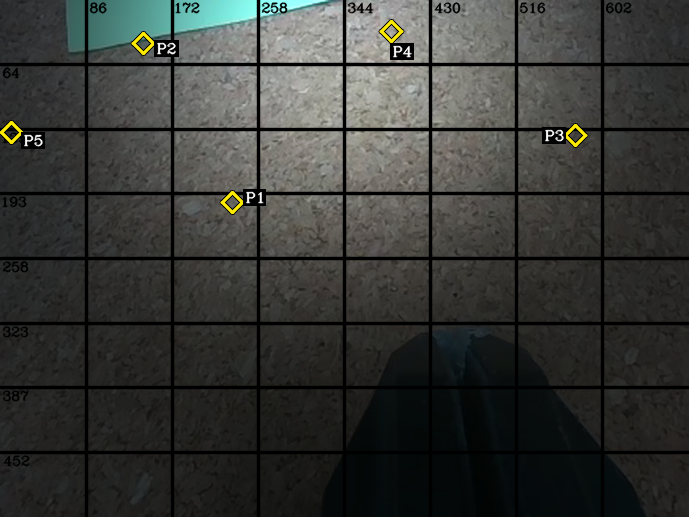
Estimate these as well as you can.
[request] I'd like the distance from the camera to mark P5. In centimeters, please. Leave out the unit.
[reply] 14
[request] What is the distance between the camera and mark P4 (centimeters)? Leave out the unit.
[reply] 15
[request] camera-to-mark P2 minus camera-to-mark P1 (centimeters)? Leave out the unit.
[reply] 3
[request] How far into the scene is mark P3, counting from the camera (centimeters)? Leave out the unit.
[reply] 13
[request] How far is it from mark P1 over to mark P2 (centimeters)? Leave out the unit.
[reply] 5
